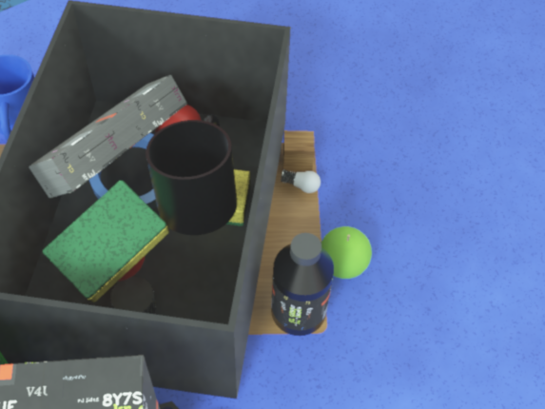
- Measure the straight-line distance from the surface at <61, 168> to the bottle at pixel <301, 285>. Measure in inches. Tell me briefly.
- Around 11 inches.
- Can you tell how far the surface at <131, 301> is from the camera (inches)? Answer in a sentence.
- The surface at <131, 301> sits about 32 inches away.
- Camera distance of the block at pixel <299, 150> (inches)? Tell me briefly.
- Roughly 37 inches from the viewpoint.
